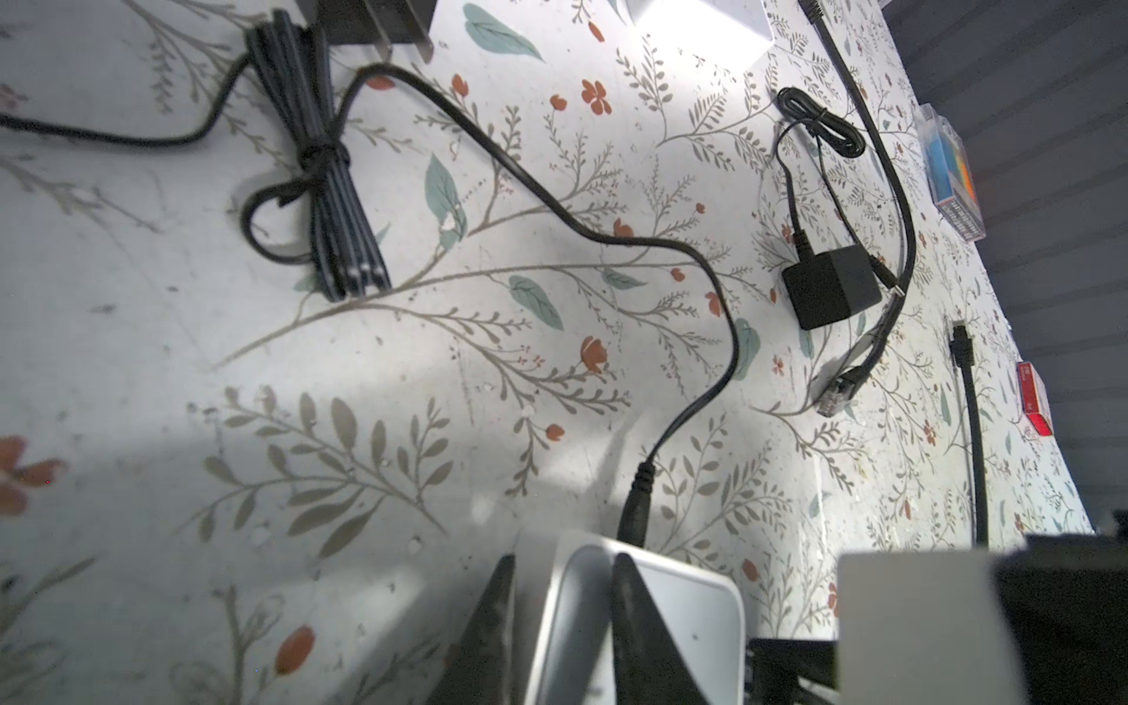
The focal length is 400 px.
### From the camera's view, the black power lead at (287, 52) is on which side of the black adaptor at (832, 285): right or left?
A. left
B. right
A. left

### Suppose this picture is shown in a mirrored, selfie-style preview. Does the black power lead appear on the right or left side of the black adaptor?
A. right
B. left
A. right

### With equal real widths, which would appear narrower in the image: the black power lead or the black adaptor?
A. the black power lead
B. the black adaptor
B. the black adaptor

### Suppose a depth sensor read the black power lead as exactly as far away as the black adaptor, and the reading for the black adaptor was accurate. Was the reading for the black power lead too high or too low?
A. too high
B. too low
A. too high

